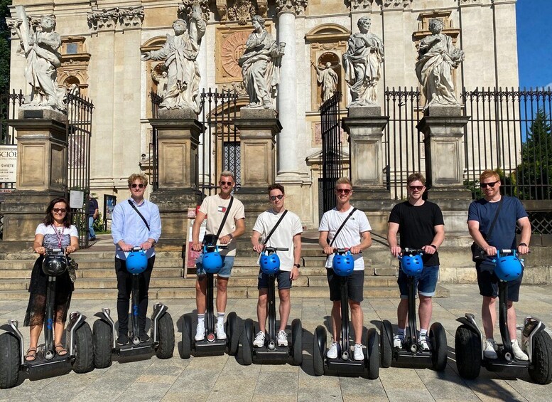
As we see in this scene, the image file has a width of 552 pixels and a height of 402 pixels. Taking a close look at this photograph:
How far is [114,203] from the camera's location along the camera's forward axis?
21062 millimetres

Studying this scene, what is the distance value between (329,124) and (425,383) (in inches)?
373

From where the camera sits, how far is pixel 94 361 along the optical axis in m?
4.27

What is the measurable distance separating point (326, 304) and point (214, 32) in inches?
734

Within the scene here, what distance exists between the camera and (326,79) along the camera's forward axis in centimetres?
2112

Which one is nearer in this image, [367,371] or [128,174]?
[367,371]

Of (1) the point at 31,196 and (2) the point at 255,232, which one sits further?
(1) the point at 31,196

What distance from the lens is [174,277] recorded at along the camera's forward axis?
8617 millimetres

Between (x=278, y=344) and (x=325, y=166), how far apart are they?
8.73 m

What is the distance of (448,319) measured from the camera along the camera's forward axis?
6129mm

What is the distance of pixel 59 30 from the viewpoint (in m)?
24.1

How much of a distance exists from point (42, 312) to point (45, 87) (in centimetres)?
765

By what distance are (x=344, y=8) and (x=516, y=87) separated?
28.8ft

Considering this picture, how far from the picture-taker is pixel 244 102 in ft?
71.0

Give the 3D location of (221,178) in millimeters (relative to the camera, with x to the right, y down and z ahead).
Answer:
(-595, -247, 4863)

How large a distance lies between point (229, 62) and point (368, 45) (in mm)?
13385

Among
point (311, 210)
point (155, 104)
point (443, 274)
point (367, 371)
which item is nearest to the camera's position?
point (367, 371)

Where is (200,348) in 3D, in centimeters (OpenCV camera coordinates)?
(-76, 149, 452)

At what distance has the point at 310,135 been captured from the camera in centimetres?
2128

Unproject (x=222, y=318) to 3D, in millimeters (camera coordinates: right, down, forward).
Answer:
(-570, 1238, 4723)

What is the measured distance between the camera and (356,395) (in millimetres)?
3643

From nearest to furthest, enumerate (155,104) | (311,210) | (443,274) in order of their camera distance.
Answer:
(443,274)
(155,104)
(311,210)

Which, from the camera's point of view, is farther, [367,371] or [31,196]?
[31,196]
